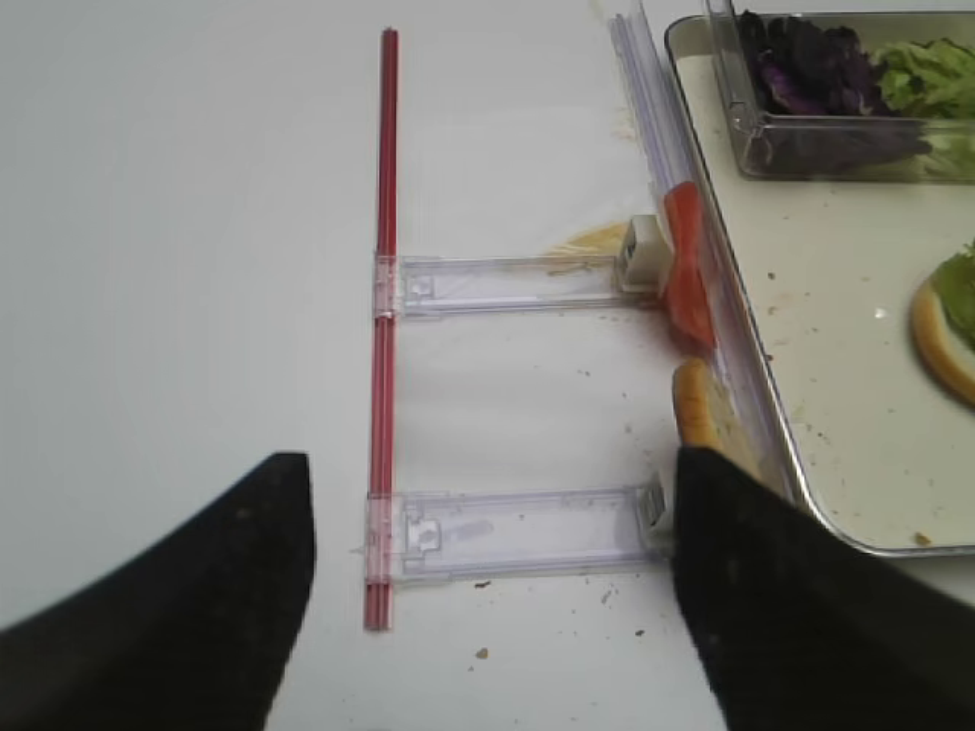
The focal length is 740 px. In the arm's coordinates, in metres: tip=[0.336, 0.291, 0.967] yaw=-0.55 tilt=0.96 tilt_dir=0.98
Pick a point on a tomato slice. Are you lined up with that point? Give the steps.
Tomato slice: at (686, 297)
Going straight down, the gripper lands at: (459, 698)
Error right in the picture: about 0.105 m
Error up in the picture: about 0.168 m
Picture right, in the arm's axes = (cos(yaw), sin(yaw)) = (cos(-0.55), sin(-0.55)) = (0.853, -0.523)
Picture up, in the arm's axes = (-sin(yaw), cos(yaw)) = (0.523, 0.853)
Move = error right * picture right + error up * picture up = 0.105 * (0.853, -0.523) + 0.168 * (0.523, 0.853) = (0.177, 0.088) m
Target = tip + move = (0.336, 0.291) + (0.177, 0.088) = (0.513, 0.379) m
Length of the move = sqrt(0.177^2 + 0.088^2) = 0.198 m
Lined up (within 0.02 m)? 0.198 >= 0.02, so no
